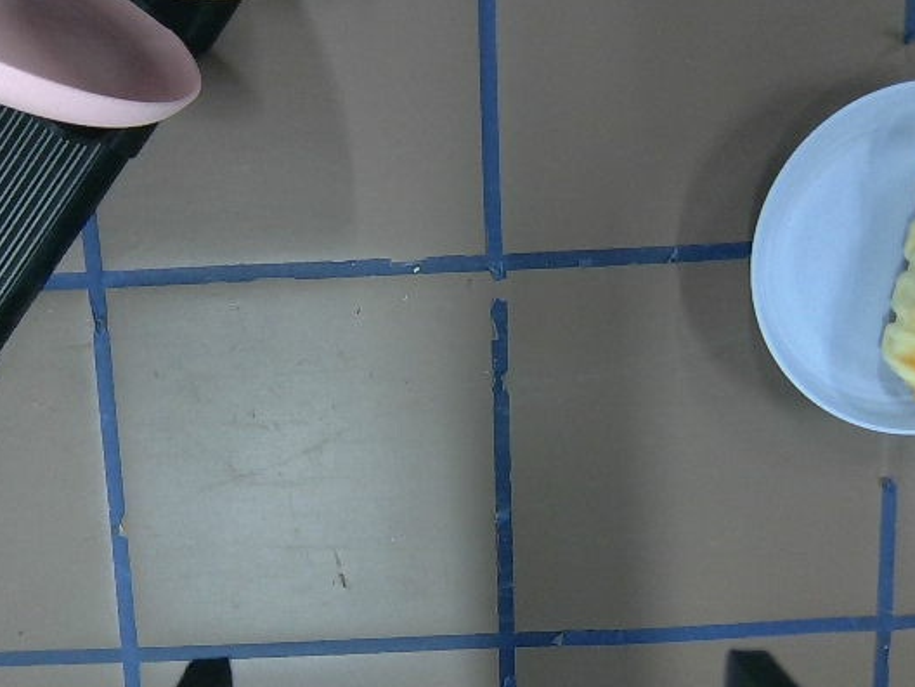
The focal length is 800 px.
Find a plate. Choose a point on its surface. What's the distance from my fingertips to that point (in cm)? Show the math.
Where the fingertips would meet: at (472, 673), depth: about 16.0 cm
Plate: at (843, 203), depth: about 47.3 cm
Ahead = object depth - fingertip depth = 47.3 - 16.0 = 31.3 cm
Right of the fingertips: about 24.3 cm
Down from the fingertips: about -16.4 cm
Distance = sqrt(ahead^2 + right^2 + down^2) = sqrt(31.3^2 + 24.3^2 + (-16.4)^2) = 42.9 cm
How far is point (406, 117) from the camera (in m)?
0.468
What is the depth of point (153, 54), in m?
0.415
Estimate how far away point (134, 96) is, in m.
0.356
